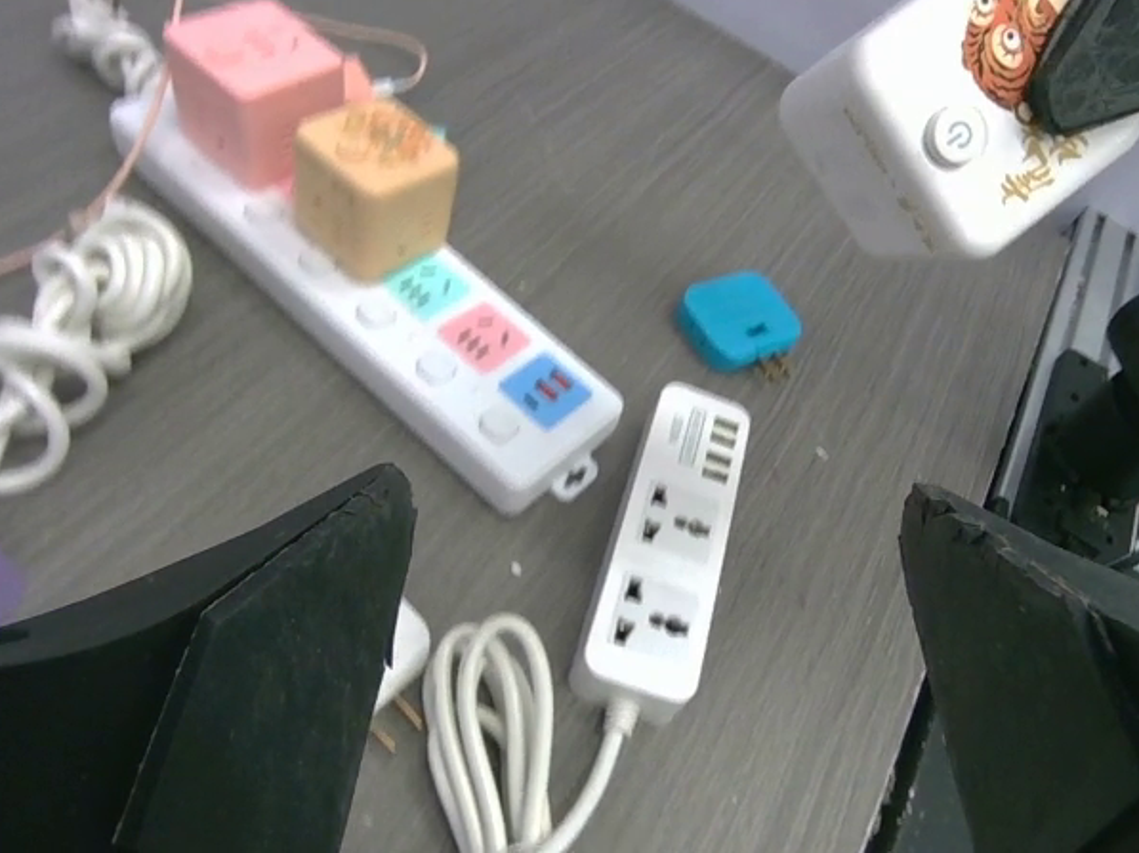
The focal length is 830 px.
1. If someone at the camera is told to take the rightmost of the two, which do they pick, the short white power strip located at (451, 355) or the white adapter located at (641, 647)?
The white adapter
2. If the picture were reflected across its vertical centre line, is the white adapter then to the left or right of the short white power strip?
Left
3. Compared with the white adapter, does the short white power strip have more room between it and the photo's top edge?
No
